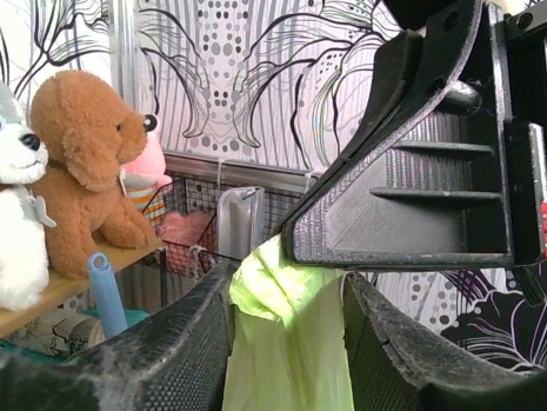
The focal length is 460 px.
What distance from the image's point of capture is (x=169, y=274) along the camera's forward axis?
0.71m

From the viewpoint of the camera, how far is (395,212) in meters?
0.14

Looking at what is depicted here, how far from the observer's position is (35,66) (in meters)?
0.68

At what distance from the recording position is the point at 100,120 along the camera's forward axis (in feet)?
1.68

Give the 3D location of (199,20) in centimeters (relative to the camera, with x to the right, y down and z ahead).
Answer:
(-11.7, -29.3, 74.8)

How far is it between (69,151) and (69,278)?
0.458ft

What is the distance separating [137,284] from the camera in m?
0.75

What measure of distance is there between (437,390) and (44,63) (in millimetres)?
763

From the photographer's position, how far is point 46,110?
1.615ft

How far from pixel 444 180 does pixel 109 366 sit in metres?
0.12

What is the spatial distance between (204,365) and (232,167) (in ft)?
2.23

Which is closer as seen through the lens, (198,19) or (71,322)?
(71,322)

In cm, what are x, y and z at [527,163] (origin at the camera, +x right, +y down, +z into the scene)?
(8.5, -1.4, 15.1)

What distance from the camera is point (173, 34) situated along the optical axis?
0.77 meters

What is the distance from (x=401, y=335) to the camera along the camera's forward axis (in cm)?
9.0

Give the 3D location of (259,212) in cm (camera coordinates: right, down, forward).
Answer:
(-2.0, 1.1, 66.7)

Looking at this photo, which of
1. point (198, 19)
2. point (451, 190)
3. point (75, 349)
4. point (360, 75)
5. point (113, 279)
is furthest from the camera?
point (198, 19)

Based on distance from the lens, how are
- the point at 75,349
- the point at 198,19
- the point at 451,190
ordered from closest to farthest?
1. the point at 451,190
2. the point at 75,349
3. the point at 198,19

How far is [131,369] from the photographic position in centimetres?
6.8

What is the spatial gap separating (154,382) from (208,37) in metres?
0.75

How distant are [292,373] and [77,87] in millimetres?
464

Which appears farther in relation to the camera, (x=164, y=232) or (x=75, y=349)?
(x=164, y=232)

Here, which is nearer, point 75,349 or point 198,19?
point 75,349
